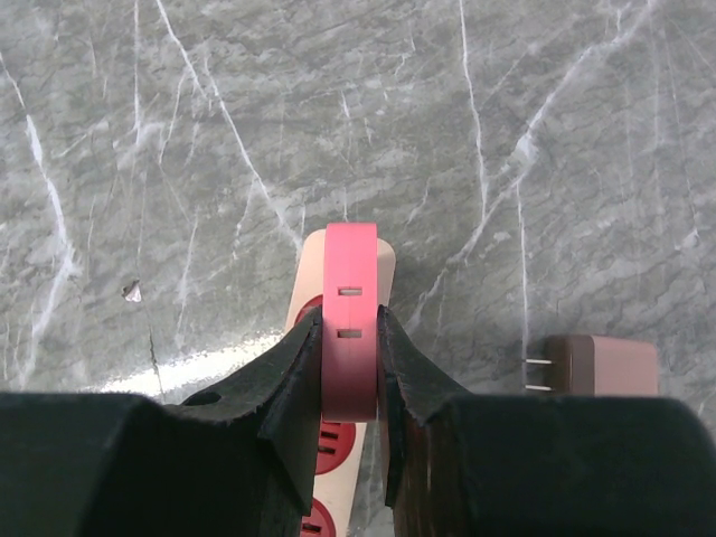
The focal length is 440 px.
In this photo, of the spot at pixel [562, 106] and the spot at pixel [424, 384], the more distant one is the spot at pixel [562, 106].
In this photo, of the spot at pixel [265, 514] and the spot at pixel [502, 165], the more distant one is the spot at pixel [502, 165].
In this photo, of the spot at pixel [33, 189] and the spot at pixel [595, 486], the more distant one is the spot at pixel [33, 189].
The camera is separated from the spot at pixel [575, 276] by 239 mm.
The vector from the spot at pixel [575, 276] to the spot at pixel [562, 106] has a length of 102 mm.
